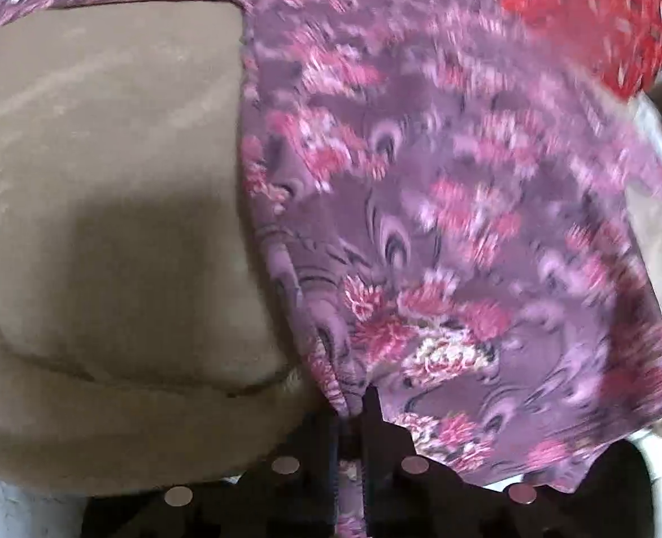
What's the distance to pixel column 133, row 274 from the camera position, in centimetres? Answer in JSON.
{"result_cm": 12.8}

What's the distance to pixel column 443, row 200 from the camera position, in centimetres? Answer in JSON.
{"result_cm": 17.0}

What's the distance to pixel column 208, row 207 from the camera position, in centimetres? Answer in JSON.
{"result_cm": 14.7}

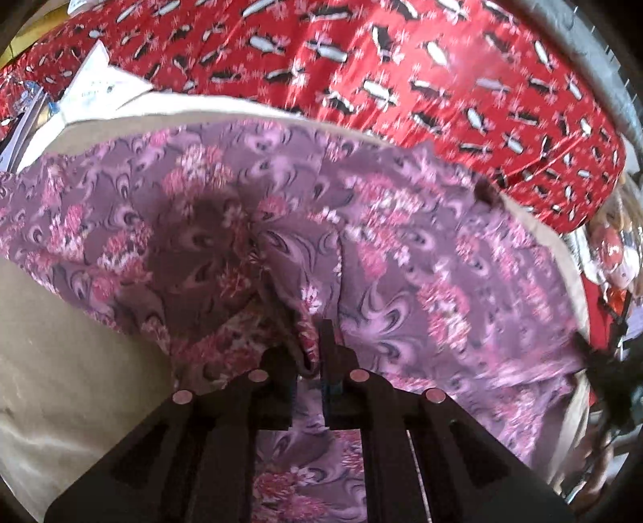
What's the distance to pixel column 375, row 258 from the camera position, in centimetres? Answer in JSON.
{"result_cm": 15.9}

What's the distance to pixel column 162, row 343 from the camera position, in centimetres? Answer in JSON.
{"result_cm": 11.1}

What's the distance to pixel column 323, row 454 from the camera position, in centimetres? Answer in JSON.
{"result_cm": 10.6}

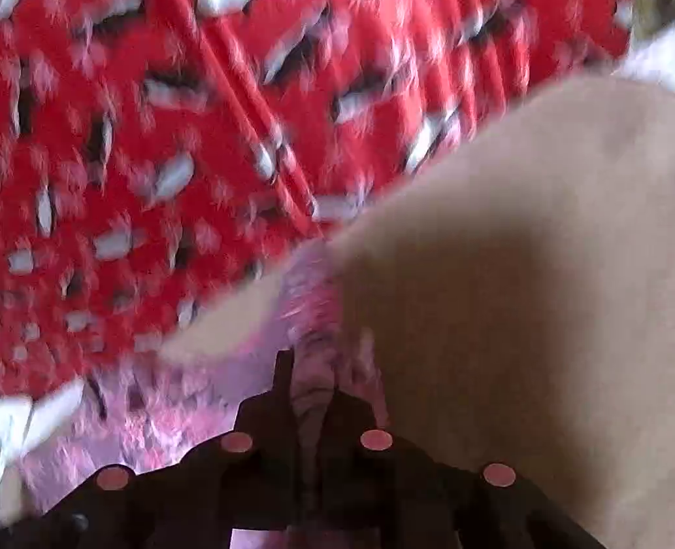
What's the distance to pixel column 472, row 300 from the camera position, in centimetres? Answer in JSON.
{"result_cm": 14.8}

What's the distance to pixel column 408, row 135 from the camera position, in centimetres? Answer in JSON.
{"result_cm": 24.5}

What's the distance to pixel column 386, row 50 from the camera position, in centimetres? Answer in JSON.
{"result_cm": 19.9}

